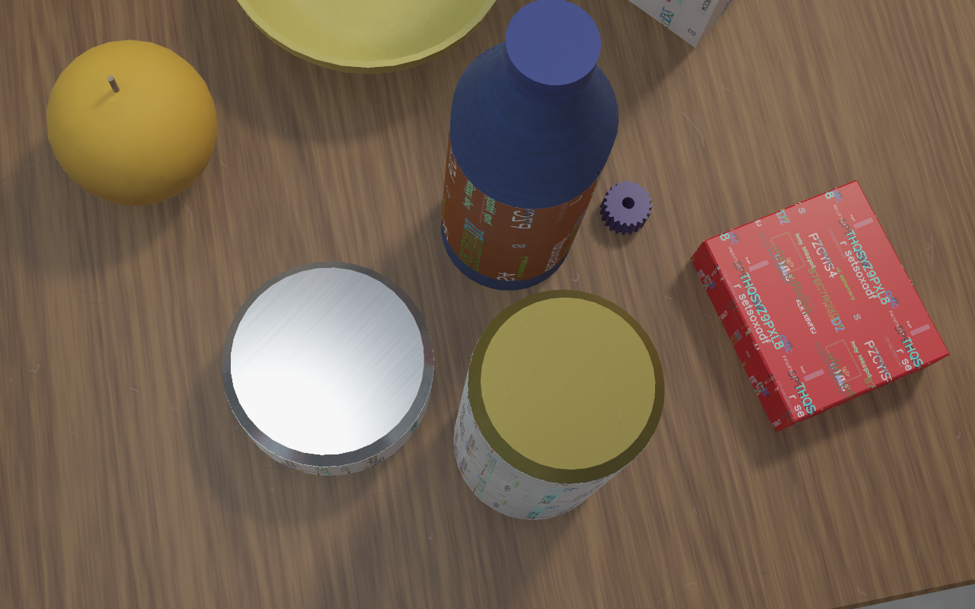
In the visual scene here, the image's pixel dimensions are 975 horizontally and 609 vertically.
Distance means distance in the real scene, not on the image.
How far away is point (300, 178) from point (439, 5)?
0.106 meters

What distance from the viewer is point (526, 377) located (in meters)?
0.398

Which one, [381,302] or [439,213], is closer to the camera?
[381,302]

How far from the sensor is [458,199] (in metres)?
0.464

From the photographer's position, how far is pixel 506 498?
458mm

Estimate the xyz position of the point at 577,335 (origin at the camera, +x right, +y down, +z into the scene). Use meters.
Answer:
(0.030, 0.010, 0.403)

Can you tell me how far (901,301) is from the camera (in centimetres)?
51.7

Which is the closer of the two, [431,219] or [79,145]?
[79,145]

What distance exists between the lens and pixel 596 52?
0.377 m

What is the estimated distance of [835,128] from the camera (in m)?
0.567

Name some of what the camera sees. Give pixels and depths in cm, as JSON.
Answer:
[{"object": "bottle", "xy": [526, 147], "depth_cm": 40.4}, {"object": "can", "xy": [328, 368], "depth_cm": 48.3}]

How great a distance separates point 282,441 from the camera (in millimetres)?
474

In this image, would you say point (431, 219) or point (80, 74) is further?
point (431, 219)

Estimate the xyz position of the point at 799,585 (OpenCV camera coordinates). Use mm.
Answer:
(131, 118, 507)

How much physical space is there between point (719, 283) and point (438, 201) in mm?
129

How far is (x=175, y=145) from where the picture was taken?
1.599 feet

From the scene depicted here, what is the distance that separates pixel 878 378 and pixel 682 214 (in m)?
0.113

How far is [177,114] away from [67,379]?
12.2 centimetres
